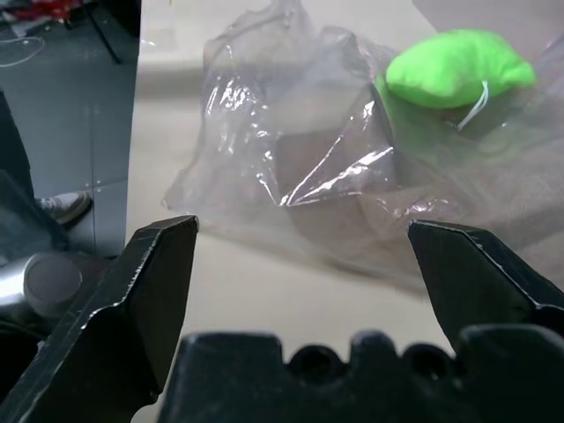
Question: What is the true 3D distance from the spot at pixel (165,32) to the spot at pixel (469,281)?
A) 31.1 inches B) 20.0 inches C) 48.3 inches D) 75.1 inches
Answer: B) 20.0 inches

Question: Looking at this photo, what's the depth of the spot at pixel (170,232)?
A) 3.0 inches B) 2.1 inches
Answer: A) 3.0 inches

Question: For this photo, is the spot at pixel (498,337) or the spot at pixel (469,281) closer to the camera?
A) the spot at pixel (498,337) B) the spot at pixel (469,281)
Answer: A) the spot at pixel (498,337)

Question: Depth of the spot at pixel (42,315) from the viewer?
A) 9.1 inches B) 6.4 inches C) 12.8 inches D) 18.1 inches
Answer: C) 12.8 inches

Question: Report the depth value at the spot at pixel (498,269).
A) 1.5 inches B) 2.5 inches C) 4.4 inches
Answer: B) 2.5 inches

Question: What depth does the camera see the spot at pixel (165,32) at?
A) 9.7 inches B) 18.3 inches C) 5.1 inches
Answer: B) 18.3 inches

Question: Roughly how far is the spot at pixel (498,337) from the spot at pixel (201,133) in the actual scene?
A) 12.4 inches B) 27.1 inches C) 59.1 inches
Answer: A) 12.4 inches

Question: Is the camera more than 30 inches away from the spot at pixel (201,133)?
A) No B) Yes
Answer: A) No

